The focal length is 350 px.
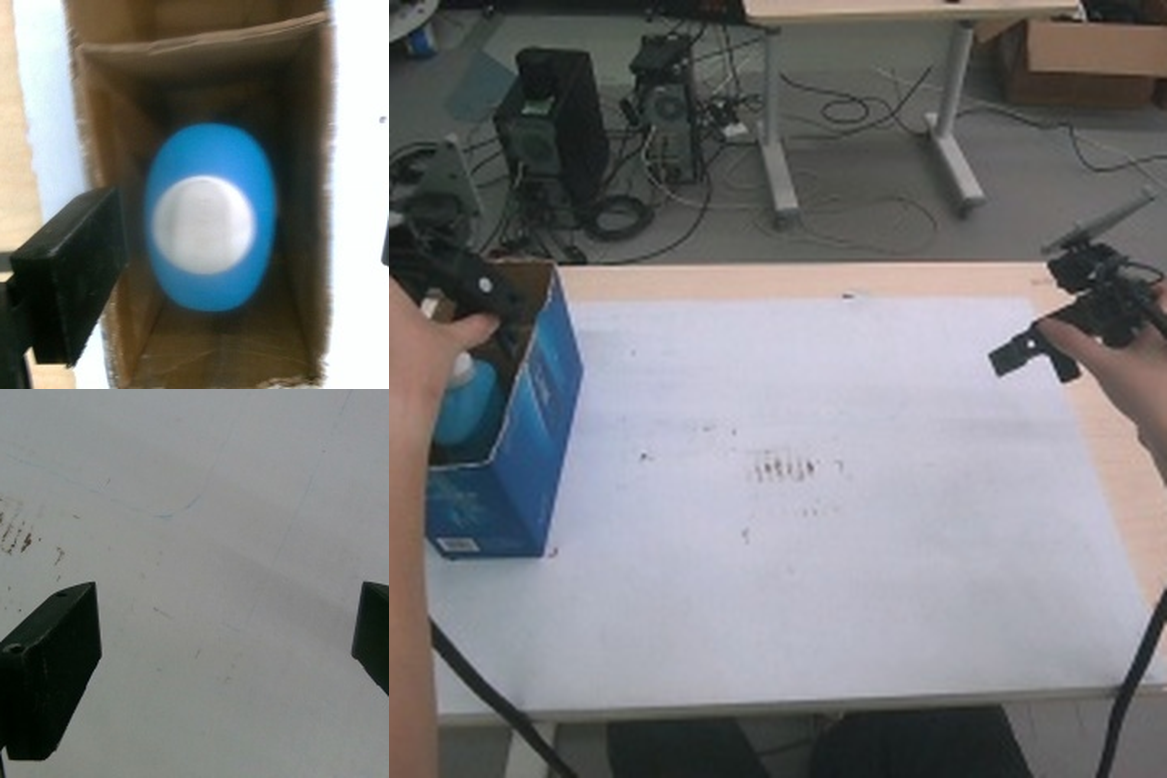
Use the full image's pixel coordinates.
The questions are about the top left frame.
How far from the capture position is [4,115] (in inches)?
13.43

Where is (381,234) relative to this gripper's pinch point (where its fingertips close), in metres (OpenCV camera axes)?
(0.144, 0.027, 0.180)

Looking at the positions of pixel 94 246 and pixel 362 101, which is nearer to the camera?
pixel 94 246

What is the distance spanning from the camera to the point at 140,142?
0.697ft

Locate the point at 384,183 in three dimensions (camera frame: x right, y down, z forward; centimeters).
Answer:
(16.1, -0.9, 28.6)

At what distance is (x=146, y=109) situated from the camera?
0.230 metres

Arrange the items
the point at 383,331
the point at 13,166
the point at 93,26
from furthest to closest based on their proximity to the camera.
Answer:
the point at 13,166, the point at 383,331, the point at 93,26

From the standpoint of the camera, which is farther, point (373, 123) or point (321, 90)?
point (373, 123)

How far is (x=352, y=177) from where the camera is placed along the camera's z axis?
0.288 metres

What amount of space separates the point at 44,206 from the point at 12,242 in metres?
0.063

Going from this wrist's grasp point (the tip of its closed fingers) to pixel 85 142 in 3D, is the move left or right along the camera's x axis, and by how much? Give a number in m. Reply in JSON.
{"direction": "left", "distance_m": 0.062}

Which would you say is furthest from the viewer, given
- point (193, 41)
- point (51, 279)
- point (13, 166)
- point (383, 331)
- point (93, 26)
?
point (13, 166)

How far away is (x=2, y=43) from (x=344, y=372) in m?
0.435

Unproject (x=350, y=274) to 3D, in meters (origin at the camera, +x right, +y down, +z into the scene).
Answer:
(0.139, 0.071, 0.302)

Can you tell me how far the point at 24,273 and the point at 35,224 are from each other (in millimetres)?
313

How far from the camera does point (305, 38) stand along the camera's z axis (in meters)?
0.143

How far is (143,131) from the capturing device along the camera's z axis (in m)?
0.221

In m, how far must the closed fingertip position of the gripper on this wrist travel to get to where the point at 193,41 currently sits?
0.069

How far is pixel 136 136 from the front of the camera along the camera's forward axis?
20.5 centimetres

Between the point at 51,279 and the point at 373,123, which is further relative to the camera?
the point at 373,123

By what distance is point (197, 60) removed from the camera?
163 mm

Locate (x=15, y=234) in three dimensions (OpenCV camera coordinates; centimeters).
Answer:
(-17.6, 3.9, 36.1)

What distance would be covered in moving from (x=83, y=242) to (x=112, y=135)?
0.097m

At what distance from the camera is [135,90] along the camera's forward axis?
0.680 ft

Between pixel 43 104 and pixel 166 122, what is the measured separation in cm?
11.8

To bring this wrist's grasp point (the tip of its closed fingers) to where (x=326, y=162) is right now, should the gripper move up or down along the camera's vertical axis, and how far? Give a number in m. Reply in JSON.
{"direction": "up", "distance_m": 0.020}
